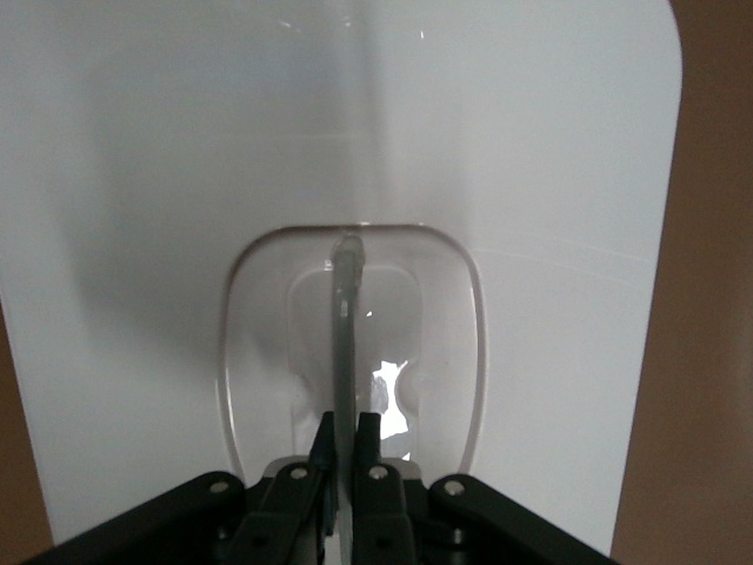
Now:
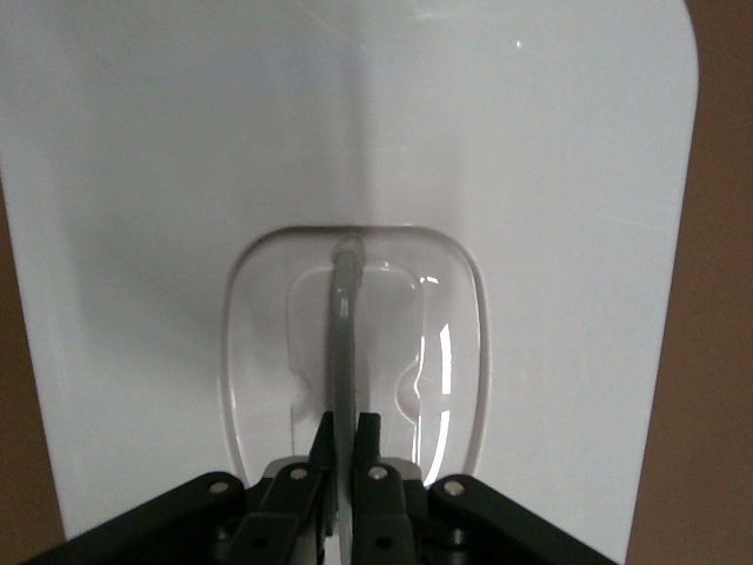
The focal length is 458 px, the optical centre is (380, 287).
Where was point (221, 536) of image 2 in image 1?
on the gripper
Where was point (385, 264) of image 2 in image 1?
moved
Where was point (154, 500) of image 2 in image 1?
on the gripper
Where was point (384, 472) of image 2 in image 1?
on the gripper
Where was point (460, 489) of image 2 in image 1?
on the gripper
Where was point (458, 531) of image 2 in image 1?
on the gripper
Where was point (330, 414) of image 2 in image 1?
on the gripper
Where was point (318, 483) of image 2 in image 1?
on the gripper
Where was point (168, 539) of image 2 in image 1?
on the gripper
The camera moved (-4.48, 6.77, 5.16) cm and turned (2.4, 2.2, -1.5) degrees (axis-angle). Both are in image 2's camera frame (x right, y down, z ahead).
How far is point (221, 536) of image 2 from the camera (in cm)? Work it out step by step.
Match in image 1: it moves with the camera, so can't triangulate
Depth by eye ≈ 10.8 cm
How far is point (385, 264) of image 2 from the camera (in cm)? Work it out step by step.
Match in image 1: it moved, so can't triangulate
Depth by eye ≈ 19.9 cm
